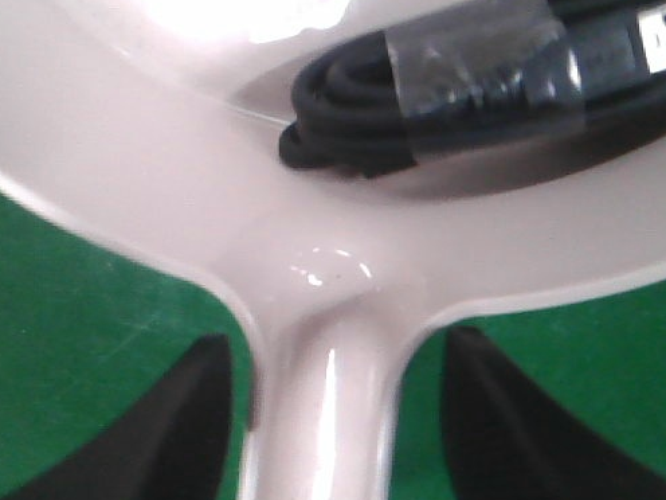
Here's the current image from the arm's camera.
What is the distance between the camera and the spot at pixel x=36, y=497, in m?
I'd estimate 0.071 m.

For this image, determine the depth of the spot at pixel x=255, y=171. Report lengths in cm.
Roughly 15.9 cm.

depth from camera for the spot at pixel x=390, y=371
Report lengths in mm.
Maybe 120 mm.

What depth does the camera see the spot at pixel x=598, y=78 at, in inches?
Maybe 5.3 in.

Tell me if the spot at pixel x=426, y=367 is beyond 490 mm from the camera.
No.

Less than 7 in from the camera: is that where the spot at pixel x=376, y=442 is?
Yes.

